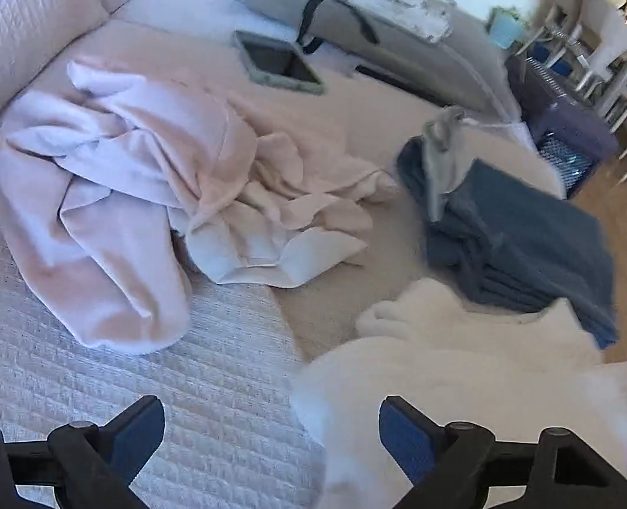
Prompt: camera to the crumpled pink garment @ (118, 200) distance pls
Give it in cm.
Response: 24.0 cm

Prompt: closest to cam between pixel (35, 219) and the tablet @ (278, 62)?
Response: pixel (35, 219)

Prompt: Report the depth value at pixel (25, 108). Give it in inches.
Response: 8.9 in

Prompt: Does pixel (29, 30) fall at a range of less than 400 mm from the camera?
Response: yes

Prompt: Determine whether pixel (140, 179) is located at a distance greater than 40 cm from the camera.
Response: no

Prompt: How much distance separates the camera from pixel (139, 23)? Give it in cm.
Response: 45.0 cm

